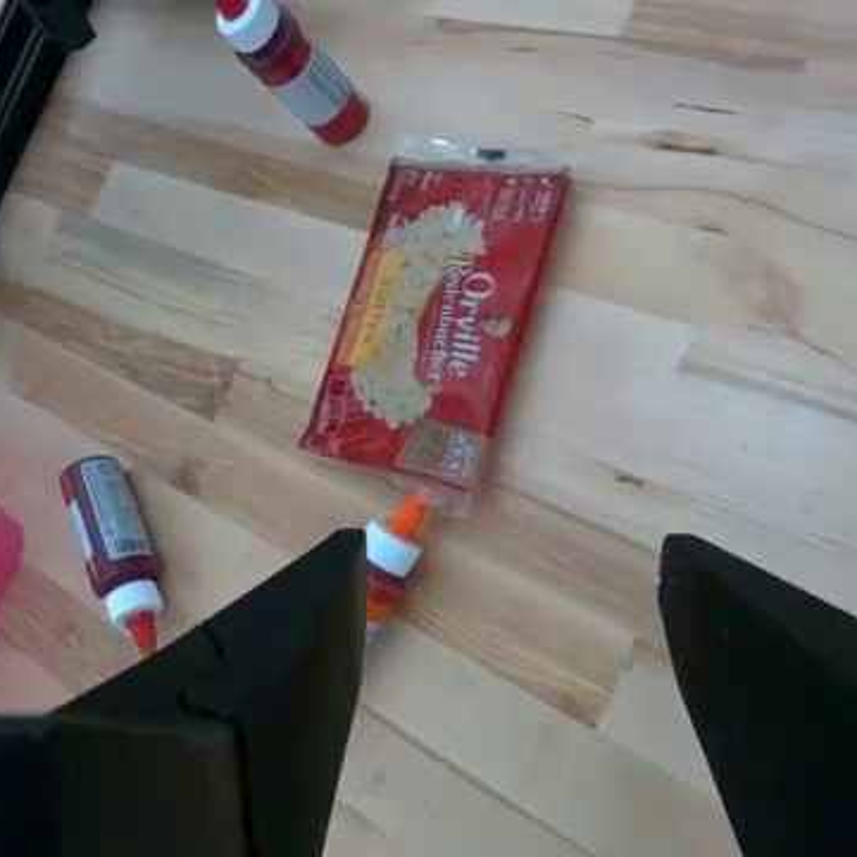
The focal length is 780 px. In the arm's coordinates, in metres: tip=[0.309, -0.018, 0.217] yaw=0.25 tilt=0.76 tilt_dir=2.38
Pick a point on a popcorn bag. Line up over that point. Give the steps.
Popcorn bag: pixel (408, 408)
Where the gripper would land: (728, 614)
Error right in the picture: about -0.137 m
Error up in the picture: about 0.099 m
Picture right, in the arm's axes = (cos(yaw), sin(yaw)) = (cos(0.25), sin(0.25)) = (0.969, 0.247)
Picture up, in the arm's axes = (-sin(yaw), cos(yaw)) = (-0.247, 0.969)
Move = error right * picture right + error up * picture up = -0.137 * (0.969, 0.247) + 0.099 * (-0.247, 0.969) = (-0.157, 0.062) m
New position = tip + move = (0.309, -0.018) + (-0.157, 0.062) = (0.152, 0.044) m
Length of the move = sqrt((-0.157)^2 + 0.062^2) = 0.169 m
Lined up already (within 0.02 m)? 0.169 >= 0.02, so no
